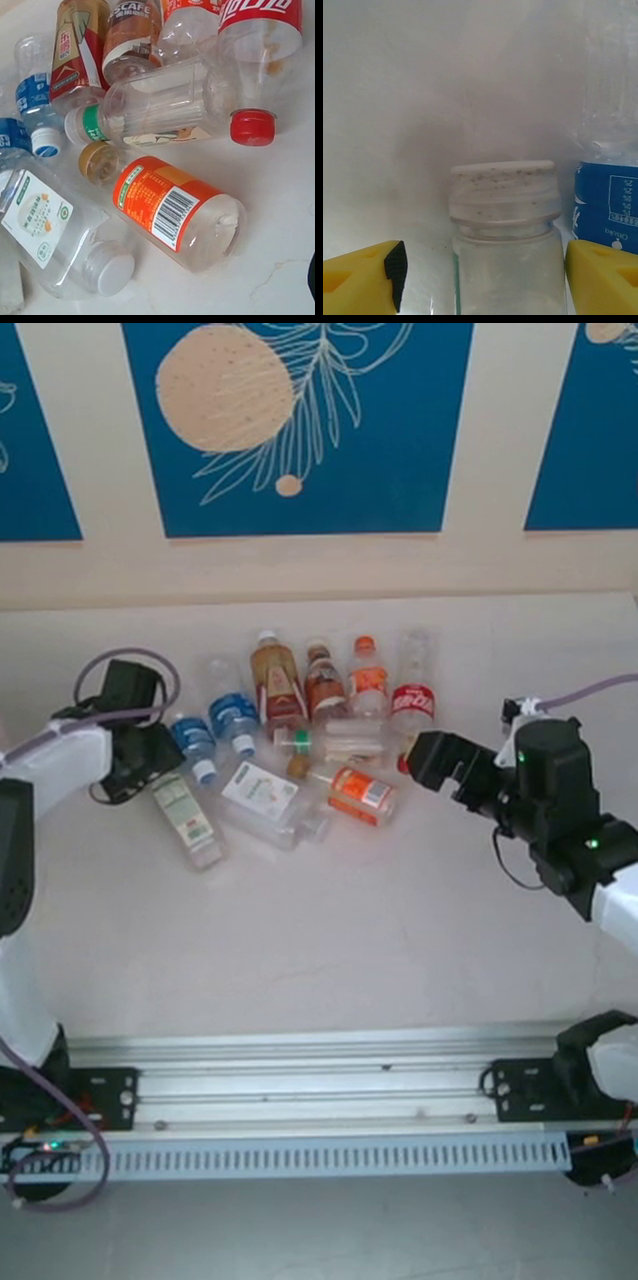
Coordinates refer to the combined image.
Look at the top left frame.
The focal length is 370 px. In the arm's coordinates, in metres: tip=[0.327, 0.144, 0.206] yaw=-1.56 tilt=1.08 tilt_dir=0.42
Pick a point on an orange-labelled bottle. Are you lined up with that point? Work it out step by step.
Orange-labelled bottle: at (175, 208)
Spot straight below the gripper: (313, 289)
Gap right in the image ≈ -0.061 m
Gap up in the image ≈ 0.049 m
Image right, in the arm's axes = (cos(yaw), sin(yaw)) = (cos(-1.56), sin(-1.56)) = (0.011, -1.000)
Image up, in the arm's axes = (-sin(yaw), cos(yaw)) = (1.000, 0.011)
Move = gap right · image right + gap up · image up = -0.061 · (0.011, -1.000) + 0.049 · (1.000, 0.011) = (0.048, 0.062) m
Target = tip + move = (0.327, 0.144) + (0.048, 0.062) = (0.375, 0.206) m
Distance to move = √(0.048² + 0.062²) = 0.078 m
Lined up (within 0.02 m)? 0.078 ≥ 0.02, so no
